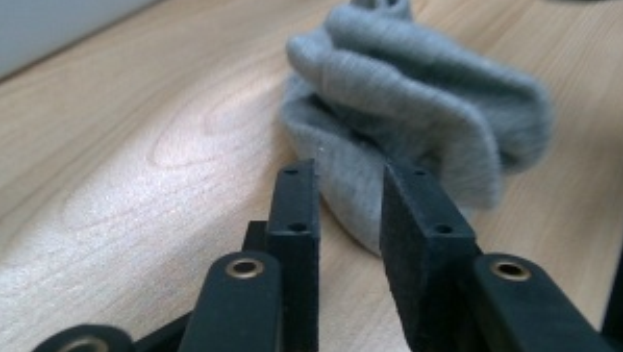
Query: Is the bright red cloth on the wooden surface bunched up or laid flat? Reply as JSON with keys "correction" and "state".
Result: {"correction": "The cloth is grey, not bright red.", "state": "bunched up"}
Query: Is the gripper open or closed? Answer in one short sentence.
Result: The gripper is open, with a gap between its jaws.
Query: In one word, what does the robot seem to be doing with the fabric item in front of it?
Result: Grasping
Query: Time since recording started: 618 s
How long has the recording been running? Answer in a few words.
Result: 618 seconds
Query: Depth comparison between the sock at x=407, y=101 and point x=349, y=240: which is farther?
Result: point x=349, y=240
